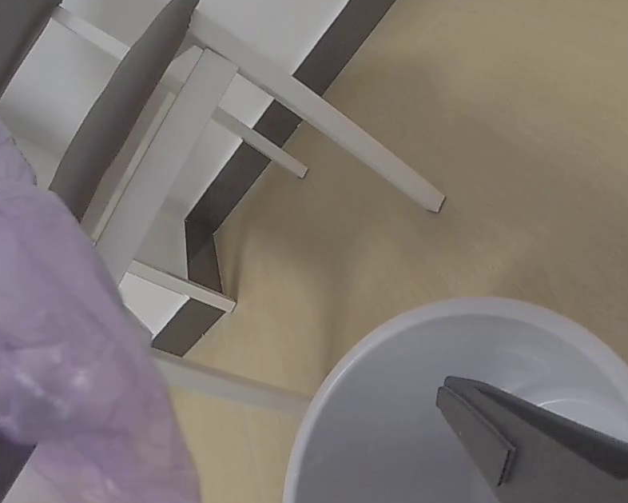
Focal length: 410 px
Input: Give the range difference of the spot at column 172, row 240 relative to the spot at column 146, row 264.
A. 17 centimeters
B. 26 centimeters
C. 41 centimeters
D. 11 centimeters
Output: A. 17 centimeters
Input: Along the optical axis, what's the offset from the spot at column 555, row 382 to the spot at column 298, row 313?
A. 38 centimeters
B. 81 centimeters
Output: A. 38 centimeters
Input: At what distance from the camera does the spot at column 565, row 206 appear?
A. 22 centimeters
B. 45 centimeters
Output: B. 45 centimeters
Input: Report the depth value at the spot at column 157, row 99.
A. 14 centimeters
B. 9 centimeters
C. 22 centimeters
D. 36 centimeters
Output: D. 36 centimeters
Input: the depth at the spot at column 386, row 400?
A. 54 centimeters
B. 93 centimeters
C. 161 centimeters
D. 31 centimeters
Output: D. 31 centimeters
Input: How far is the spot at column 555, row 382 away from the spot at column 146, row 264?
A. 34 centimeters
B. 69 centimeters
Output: B. 69 centimeters
